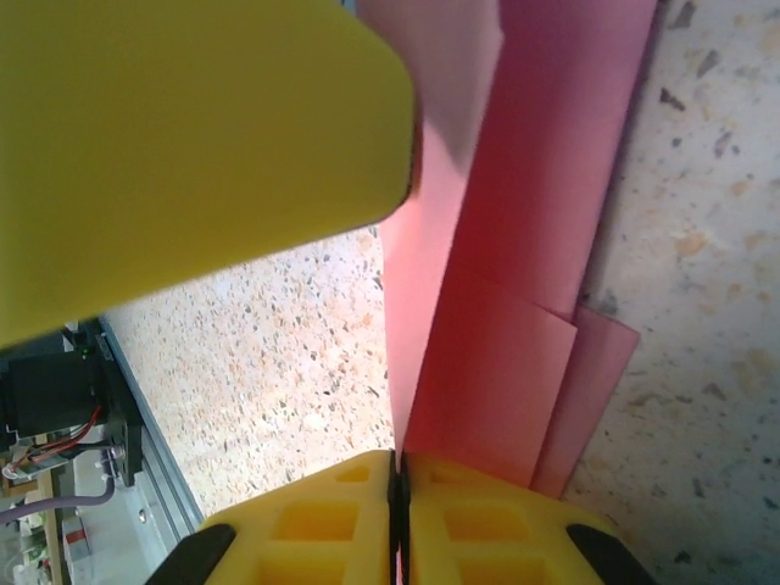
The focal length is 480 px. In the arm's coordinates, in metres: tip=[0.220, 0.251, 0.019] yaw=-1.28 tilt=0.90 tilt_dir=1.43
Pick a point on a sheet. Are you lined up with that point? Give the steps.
Sheet: pixel (536, 244)
Where the gripper would land if it went straight down: (448, 453)
Gap right in the image: about 0.023 m
Gap up in the image: about 0.045 m
Image right, in the arm's axes = (cos(yaw), sin(yaw)) = (cos(-1.28), sin(-1.28)) = (0.287, -0.958)
Image up, in the arm's axes = (-sin(yaw), cos(yaw)) = (0.958, 0.287)
Move = gap right * image right + gap up * image up = 0.023 * (0.287, -0.958) + 0.045 * (0.958, 0.287) = (0.050, -0.009) m
Goal = tip + move = (0.220, 0.251) + (0.050, -0.009) = (0.270, 0.242) m
Length of the move = sqrt(0.050^2 + (-0.009)^2) = 0.051 m
Lined up (within 0.02 m)? 0.051 >= 0.02, so no
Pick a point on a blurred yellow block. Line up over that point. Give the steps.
Blurred yellow block: pixel (183, 146)
Where the gripper would land if it went straight down: (448, 453)
Gap right in the image: about 0.031 m, ignoring height (the point only appears left of the landing spot because of the viewpoint)
Gap up in the image: about 0.052 m
Image right, in the arm's axes = (cos(yaw), sin(yaw)) = (cos(-1.28), sin(-1.28)) = (0.287, -0.958)
Image up, in the arm's axes = (-sin(yaw), cos(yaw)) = (0.958, 0.287)
Move = gap right * image right + gap up * image up = 0.031 * (0.287, -0.958) + 0.052 * (0.958, 0.287) = (0.059, -0.015) m
Goal = tip + move = (0.220, 0.251) + (0.059, -0.015) = (0.279, 0.236) m
Length of the move = sqrt(0.059^2 + (-0.015)^2) = 0.061 m
Lined up to begin with (within 0.02 m)? 0.061 >= 0.02, so no
